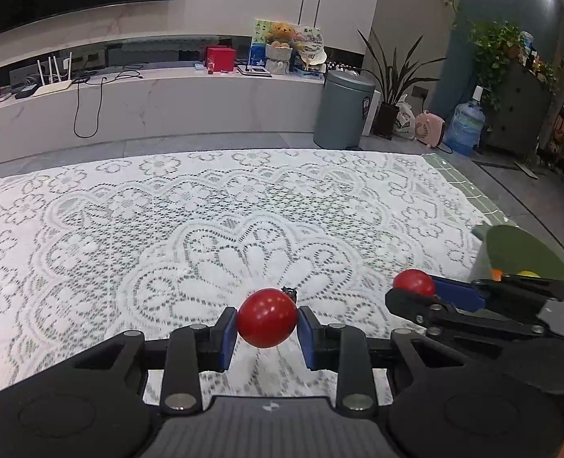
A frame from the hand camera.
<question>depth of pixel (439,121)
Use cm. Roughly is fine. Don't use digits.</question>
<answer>one hundred eighty-four centimetres</answer>
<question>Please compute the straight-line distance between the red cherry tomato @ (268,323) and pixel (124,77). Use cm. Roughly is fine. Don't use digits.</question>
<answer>one hundred fifty-one centimetres</answer>
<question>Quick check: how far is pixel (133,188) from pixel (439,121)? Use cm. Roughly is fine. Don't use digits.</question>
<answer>two hundred eleven centimetres</answer>
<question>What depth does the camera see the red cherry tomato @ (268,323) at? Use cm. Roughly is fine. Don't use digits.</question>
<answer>fourteen centimetres</answer>
